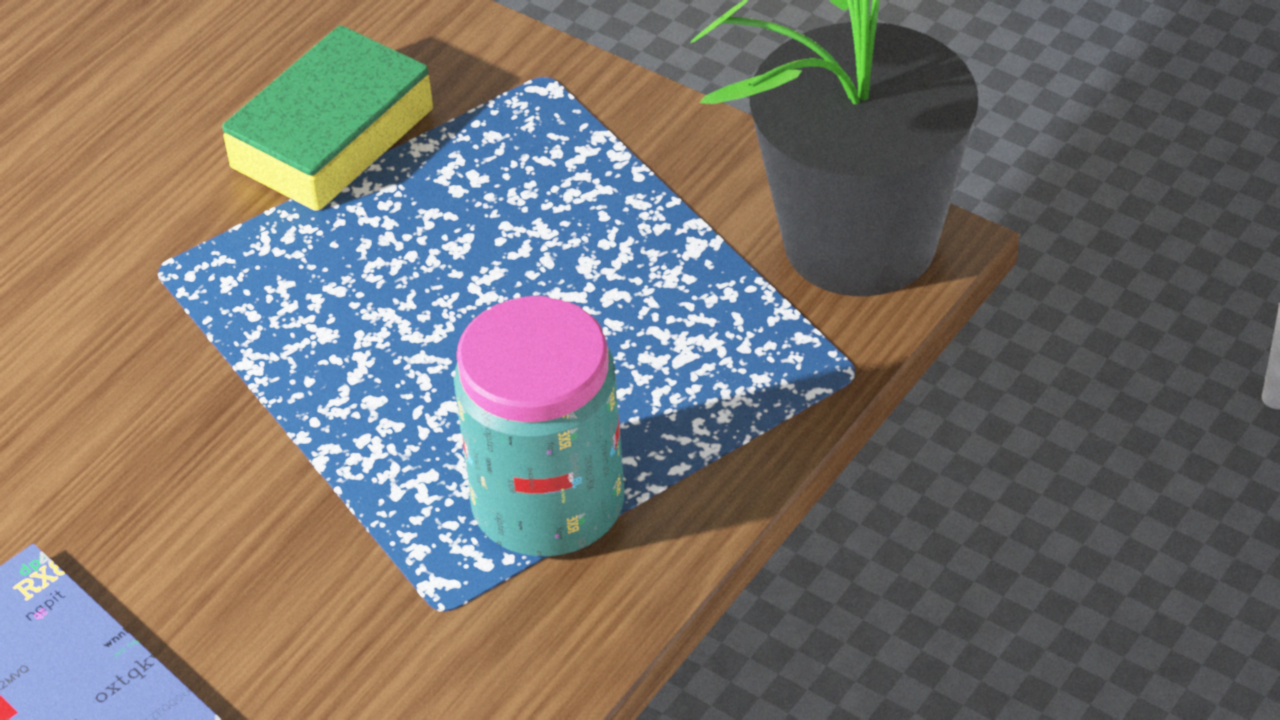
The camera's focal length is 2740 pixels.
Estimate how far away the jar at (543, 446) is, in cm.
147.1
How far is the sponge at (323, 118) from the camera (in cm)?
168.7
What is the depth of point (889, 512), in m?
2.612
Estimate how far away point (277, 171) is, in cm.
161.9
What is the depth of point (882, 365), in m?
1.524
